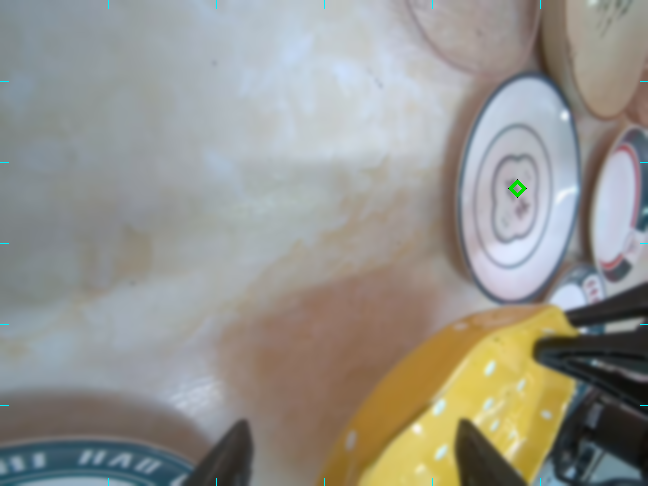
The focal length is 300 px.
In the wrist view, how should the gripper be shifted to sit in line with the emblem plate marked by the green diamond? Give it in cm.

15.7 centimetres right, 1.8 centimetres up

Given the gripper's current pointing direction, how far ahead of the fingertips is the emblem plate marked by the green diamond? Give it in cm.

Roughly 21.7 centimetres

